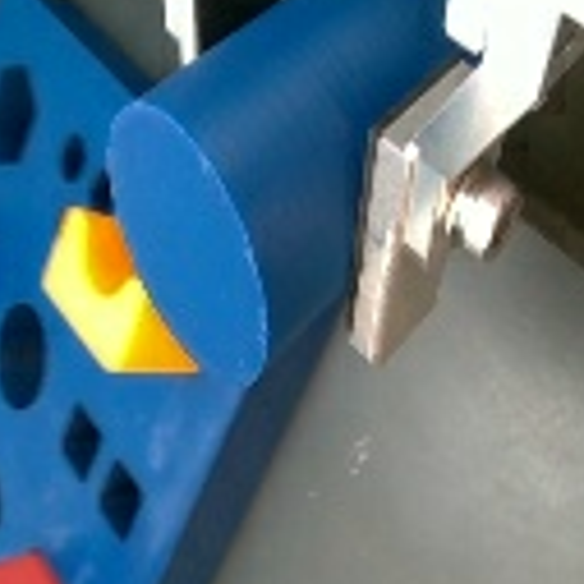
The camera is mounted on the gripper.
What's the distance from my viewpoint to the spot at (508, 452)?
291 mm
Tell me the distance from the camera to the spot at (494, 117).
110 mm
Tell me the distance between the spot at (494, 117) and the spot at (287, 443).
247 mm
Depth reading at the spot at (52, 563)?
349 mm
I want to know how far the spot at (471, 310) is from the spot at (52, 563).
222 mm
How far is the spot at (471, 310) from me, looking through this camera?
302 mm
